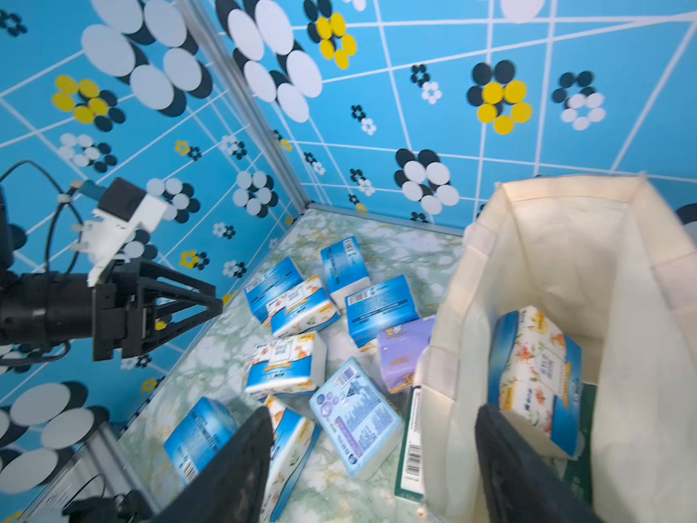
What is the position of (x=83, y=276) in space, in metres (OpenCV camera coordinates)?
(-0.254, 0.013, 0.300)

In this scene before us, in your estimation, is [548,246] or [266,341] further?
[266,341]

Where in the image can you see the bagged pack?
(533, 375)

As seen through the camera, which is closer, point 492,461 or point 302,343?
point 492,461

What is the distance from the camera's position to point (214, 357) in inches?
27.41

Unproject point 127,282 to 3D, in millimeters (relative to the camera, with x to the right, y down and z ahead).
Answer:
(-216, 19, 303)

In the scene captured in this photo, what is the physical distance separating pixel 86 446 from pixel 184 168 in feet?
1.980

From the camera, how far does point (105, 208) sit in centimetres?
28.4

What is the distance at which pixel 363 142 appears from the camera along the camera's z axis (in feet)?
2.214

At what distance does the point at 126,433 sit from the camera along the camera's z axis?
65.4cm

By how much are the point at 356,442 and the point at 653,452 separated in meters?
0.333

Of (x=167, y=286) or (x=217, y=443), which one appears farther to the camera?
(x=217, y=443)

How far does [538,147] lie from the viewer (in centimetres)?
47.7

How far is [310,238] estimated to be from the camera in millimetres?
848

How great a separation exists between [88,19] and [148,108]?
0.145m

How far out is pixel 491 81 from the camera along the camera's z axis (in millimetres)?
448

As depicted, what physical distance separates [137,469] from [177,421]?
0.304 feet

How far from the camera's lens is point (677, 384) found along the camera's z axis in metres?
0.193
